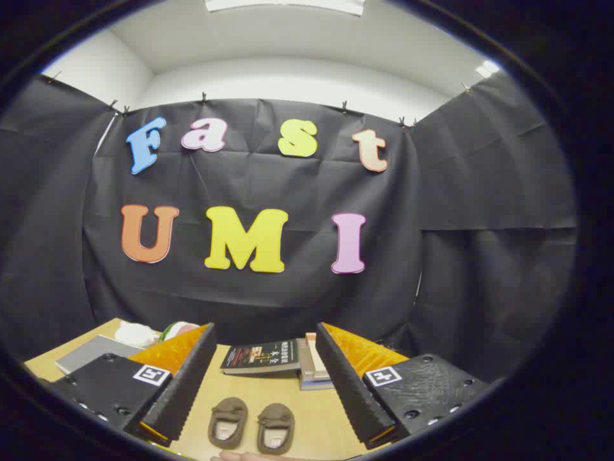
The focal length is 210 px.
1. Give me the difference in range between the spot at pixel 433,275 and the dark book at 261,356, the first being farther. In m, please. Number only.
0.311
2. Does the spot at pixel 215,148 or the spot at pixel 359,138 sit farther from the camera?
spot at pixel 359,138
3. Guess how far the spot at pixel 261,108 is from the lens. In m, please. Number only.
0.949
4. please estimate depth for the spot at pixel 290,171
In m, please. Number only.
0.927
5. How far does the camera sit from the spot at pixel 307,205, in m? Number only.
0.928
